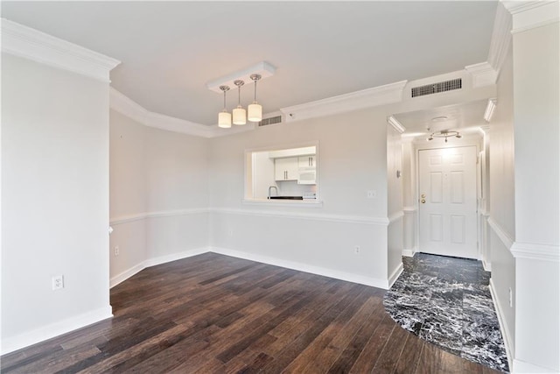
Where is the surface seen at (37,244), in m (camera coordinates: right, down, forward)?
(-2.10, 0.50, 2.29)

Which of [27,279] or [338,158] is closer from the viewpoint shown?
[27,279]

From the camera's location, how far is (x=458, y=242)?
4938 millimetres

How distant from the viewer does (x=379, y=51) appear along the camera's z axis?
8.25 ft

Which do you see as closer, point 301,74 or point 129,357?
point 129,357

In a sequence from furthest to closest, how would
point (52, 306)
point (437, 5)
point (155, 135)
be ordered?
1. point (155, 135)
2. point (52, 306)
3. point (437, 5)

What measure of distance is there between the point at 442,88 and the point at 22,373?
463cm

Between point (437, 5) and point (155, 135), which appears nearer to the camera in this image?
point (437, 5)

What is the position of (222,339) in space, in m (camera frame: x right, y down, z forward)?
(-0.51, 1.35, 2.34)

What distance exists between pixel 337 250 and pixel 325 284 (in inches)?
21.0

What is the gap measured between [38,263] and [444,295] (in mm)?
4274

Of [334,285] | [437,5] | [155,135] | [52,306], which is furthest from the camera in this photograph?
[155,135]

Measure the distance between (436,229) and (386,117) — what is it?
116 inches

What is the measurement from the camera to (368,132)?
143 inches

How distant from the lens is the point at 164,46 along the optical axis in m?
2.39

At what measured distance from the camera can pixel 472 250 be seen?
481 centimetres

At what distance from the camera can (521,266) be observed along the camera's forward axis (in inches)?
70.7

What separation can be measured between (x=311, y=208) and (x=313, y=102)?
1.62m

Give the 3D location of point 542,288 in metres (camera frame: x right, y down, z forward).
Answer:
(1.71, 0.66, 1.72)

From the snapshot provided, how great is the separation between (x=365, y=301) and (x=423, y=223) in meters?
2.98

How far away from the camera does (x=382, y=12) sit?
1.96 m

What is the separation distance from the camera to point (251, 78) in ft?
9.57

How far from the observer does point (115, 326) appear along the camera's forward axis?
2.54 m
